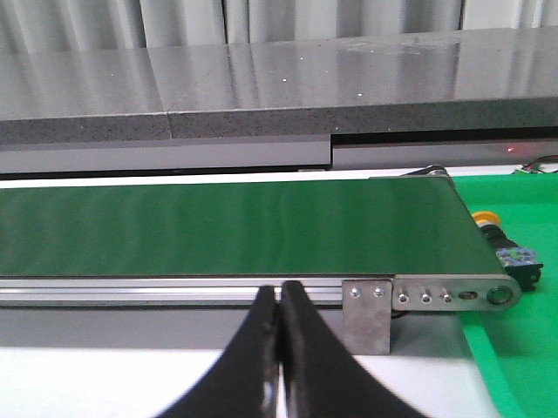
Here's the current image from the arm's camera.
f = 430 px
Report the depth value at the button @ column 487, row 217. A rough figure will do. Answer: Approx. 0.39 metres
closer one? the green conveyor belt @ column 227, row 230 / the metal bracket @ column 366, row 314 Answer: The metal bracket
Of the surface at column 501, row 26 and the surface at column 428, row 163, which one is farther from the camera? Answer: The surface at column 501, row 26
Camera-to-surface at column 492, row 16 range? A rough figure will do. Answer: Approx. 0.92 metres
